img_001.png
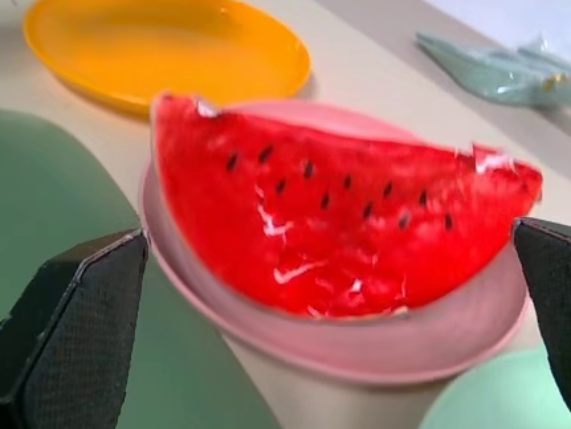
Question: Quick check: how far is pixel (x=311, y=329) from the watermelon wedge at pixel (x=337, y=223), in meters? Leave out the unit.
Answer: 0.047

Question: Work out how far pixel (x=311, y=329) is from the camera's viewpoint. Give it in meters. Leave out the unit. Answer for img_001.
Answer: 0.225

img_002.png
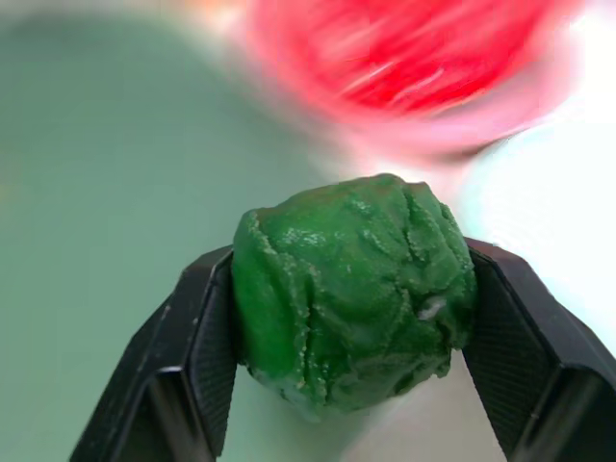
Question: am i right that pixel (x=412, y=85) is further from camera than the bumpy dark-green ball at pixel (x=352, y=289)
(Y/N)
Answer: Y

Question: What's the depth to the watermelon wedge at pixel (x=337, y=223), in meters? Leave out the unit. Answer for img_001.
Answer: 0.220

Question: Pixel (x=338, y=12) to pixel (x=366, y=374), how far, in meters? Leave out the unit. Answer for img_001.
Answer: 0.460

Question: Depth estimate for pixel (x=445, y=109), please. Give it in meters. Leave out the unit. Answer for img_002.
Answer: 0.212

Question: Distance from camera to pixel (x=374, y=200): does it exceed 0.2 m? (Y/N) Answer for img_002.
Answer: N

